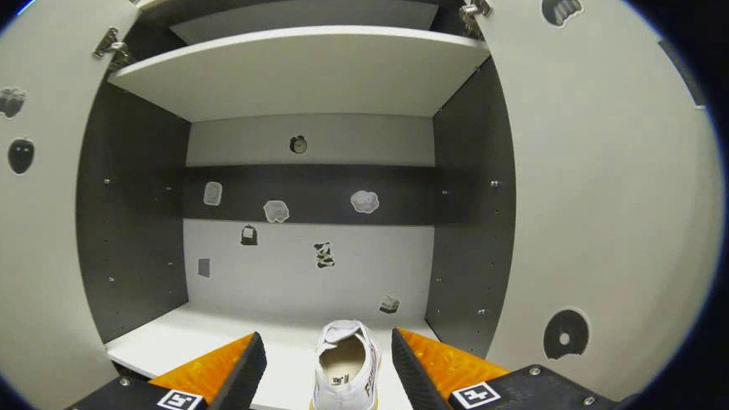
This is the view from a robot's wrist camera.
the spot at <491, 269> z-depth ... 27.9 centimetres.
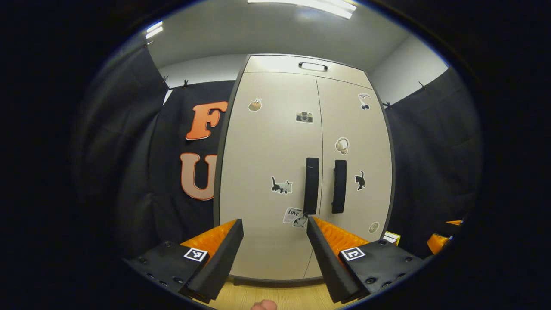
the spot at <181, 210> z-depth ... 70.6 centimetres.
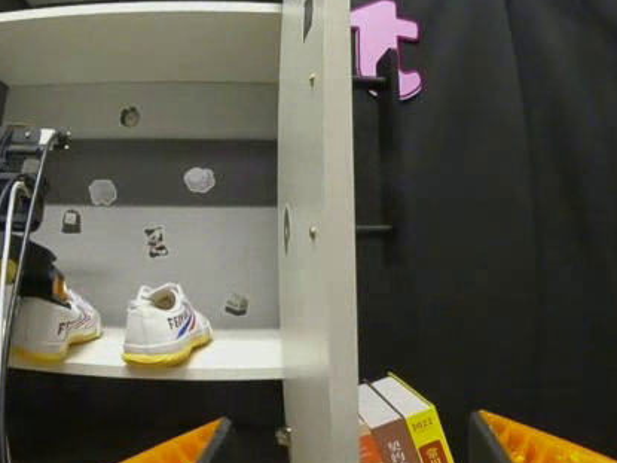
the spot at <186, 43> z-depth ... 61.5 centimetres.
